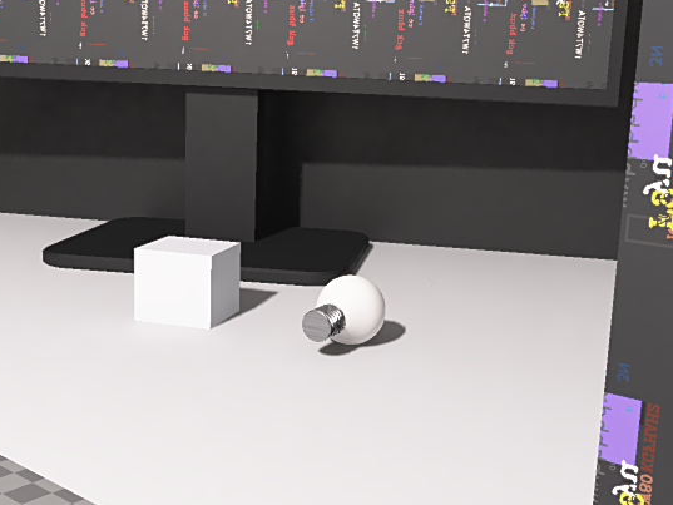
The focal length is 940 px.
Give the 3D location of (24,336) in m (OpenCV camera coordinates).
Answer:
(-0.164, 0.044, 0.497)

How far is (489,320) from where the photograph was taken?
1.847 feet

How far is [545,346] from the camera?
1.685ft

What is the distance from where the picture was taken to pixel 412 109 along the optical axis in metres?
0.768

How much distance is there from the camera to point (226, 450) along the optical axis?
14.28 inches

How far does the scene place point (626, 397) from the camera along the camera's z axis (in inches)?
9.30

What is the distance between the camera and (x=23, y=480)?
0.330 meters

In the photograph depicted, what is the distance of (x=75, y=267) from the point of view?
651 mm

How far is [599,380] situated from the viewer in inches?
18.12

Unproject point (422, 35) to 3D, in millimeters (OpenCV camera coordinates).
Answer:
(61, -154, 663)

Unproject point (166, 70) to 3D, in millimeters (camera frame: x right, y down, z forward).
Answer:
(-126, -135, 697)

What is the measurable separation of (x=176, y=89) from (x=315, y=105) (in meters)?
0.123

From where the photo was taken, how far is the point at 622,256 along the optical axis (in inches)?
9.12
